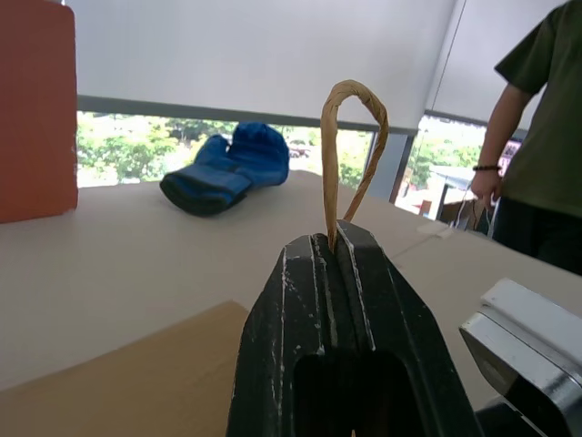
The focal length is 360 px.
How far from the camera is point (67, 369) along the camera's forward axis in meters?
0.23

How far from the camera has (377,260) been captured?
71 millimetres

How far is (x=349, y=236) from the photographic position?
0.263ft

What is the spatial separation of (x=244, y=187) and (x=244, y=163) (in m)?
0.14

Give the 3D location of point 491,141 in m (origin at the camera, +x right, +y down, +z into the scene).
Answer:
(0.551, -0.207, 0.989)

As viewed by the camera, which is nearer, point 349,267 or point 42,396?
point 349,267

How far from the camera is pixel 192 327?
293 millimetres

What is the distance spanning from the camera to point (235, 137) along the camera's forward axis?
688mm

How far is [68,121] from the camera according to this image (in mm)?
408

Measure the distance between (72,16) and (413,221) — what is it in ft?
1.90

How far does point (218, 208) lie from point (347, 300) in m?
0.46

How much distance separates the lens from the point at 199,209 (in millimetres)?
515

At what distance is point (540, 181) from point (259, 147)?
0.73 metres

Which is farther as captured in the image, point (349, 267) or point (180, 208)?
point (180, 208)

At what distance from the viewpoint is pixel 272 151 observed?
678 millimetres

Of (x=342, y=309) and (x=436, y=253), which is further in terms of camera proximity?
(x=436, y=253)

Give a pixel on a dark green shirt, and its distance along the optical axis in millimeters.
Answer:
(546,117), 905 millimeters

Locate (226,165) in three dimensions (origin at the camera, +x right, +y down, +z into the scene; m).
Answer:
(-0.108, -0.086, 0.602)
